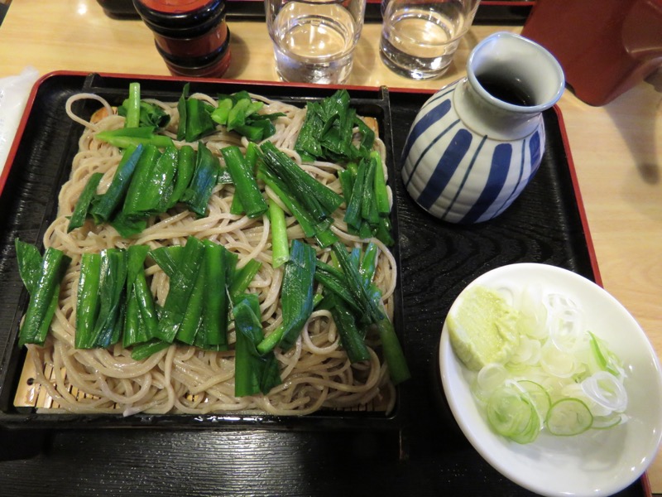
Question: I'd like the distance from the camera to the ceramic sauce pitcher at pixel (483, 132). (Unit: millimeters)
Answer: 251

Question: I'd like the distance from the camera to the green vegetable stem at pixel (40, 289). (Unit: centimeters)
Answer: 24.7

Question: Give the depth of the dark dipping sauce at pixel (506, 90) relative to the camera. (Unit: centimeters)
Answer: 25.6

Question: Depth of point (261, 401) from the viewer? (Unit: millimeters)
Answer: 245

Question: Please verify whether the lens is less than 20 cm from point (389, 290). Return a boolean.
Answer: false

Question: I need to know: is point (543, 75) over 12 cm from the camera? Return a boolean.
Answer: true

